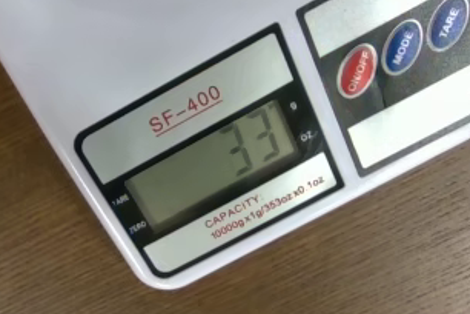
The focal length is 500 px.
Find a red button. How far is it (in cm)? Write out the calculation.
Pixel: (355, 73)
Edges: (343, 96), (372, 47)
Span in the image = sqrt((372 - 343)**2 + (96 - 47)**2) = 57 px
Actual span ~ 1.6 cm
Depth = focal length * actual span / span in the image = 500 * 1.6 / 57 = 14.0 cm
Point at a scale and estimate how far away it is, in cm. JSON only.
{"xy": [246, 73], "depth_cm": 14.5}
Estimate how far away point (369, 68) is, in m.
0.147
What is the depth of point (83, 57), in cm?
14.0
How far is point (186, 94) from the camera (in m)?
0.145
